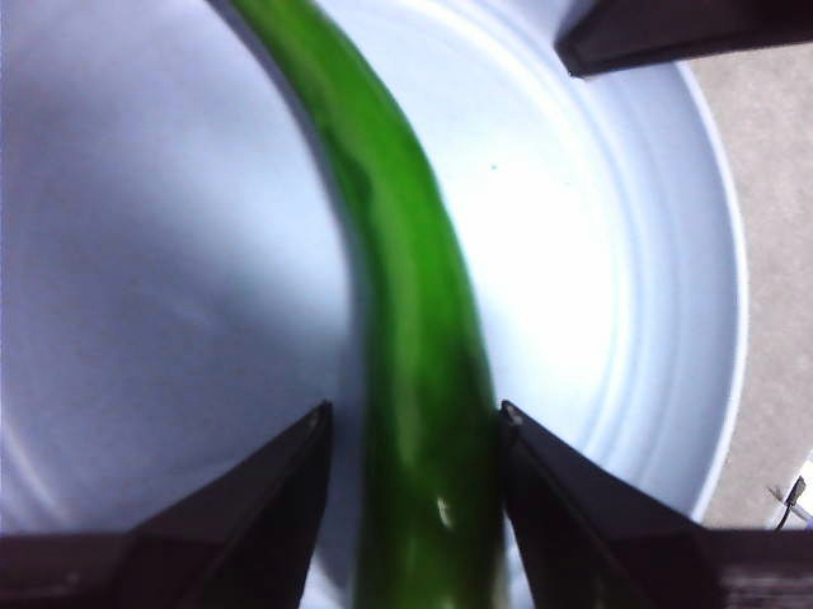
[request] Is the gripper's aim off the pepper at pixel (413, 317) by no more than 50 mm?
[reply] Yes
